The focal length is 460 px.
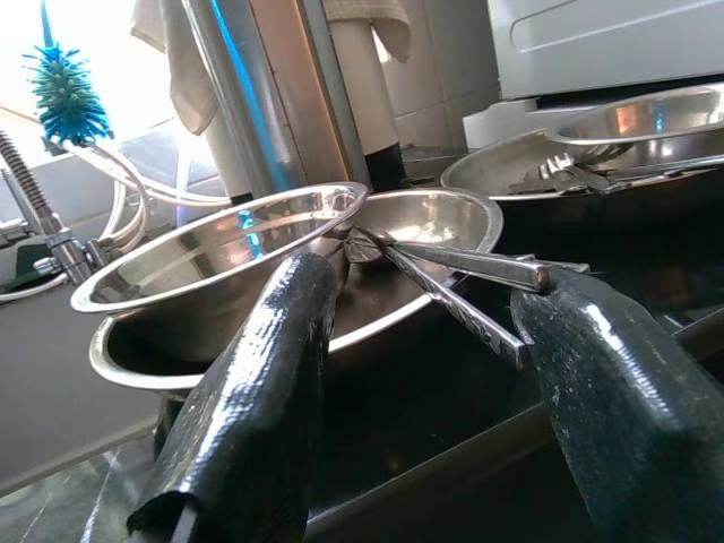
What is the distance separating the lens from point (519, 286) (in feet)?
0.276

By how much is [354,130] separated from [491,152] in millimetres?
120

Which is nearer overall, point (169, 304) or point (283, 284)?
point (283, 284)

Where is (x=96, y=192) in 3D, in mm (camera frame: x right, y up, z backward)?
(-324, 89, -549)

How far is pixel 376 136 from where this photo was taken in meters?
0.515

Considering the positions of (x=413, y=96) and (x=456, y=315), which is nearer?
(x=456, y=315)

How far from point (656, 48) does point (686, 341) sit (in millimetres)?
321

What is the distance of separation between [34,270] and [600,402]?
0.601 metres

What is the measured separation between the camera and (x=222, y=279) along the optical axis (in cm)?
17.5

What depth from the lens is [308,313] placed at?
7.3 cm

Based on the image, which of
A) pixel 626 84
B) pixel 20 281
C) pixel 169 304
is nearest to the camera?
pixel 169 304

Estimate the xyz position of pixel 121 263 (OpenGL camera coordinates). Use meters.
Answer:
(-0.120, 0.002, -0.224)

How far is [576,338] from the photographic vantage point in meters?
0.070

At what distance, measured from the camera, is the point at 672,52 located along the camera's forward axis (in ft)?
1.151

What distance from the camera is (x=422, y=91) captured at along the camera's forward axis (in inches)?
27.03

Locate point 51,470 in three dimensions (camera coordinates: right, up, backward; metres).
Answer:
(-0.379, -0.247, -0.548)

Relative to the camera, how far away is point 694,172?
0.196 metres

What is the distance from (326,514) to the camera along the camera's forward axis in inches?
4.67

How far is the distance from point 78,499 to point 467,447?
122 mm

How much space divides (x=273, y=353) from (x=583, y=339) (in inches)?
1.80

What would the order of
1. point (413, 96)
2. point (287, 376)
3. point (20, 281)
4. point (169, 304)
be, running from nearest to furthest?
point (287, 376)
point (169, 304)
point (20, 281)
point (413, 96)

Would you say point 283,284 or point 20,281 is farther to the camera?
point 20,281

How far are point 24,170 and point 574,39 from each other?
1.693 ft
